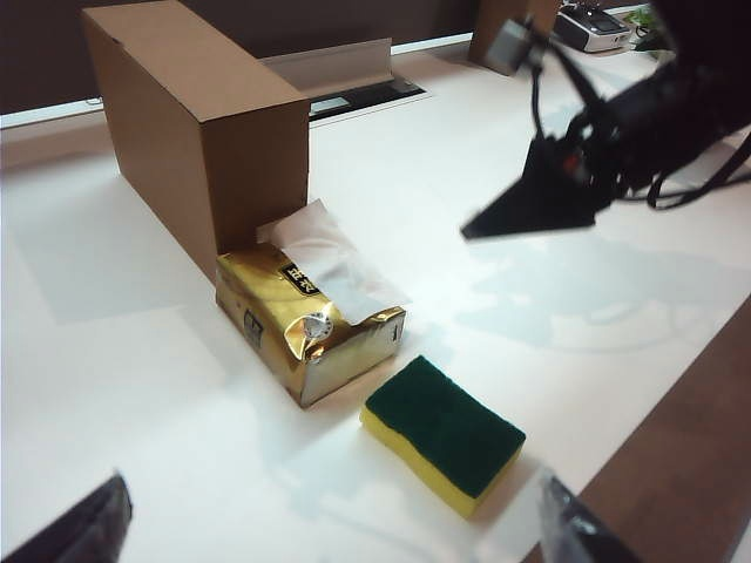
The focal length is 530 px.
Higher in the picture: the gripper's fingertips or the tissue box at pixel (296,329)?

the tissue box at pixel (296,329)

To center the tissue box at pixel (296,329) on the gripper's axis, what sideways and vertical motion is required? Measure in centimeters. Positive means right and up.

[-5.9, -14.1]

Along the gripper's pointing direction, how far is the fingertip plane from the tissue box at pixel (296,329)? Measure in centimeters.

26.3

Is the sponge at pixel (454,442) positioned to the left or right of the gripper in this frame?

right

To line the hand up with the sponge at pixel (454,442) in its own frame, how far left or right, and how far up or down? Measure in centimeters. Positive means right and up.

[5.6, -20.1]

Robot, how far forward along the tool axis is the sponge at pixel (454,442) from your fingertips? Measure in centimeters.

21.0

